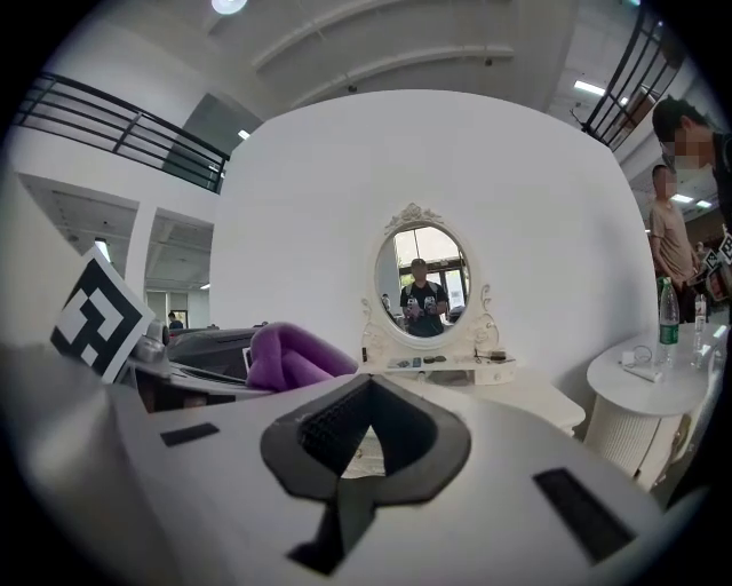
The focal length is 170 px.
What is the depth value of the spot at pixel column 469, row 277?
71.7 centimetres.
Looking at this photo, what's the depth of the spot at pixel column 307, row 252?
102.1 centimetres.
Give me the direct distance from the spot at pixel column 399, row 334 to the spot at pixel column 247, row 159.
248.7 centimetres.
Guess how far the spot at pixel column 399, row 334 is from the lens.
81.2 centimetres.
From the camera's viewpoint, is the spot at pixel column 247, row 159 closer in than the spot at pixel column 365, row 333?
No.
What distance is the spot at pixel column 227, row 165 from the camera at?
176.2 centimetres.
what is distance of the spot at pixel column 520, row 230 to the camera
63.2 centimetres.
